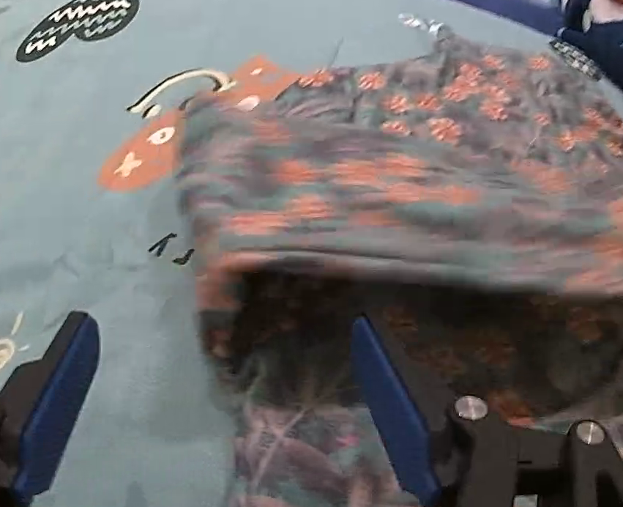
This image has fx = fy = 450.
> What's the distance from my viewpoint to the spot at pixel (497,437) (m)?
About 0.075m.
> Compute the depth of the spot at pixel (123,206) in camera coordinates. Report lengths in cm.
About 22.3cm.
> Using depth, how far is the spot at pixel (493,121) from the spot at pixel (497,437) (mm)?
About 229mm.
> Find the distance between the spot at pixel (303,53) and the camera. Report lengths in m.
About 0.303m.
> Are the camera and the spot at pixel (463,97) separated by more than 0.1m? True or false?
True.
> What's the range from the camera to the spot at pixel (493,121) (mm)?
About 258mm.
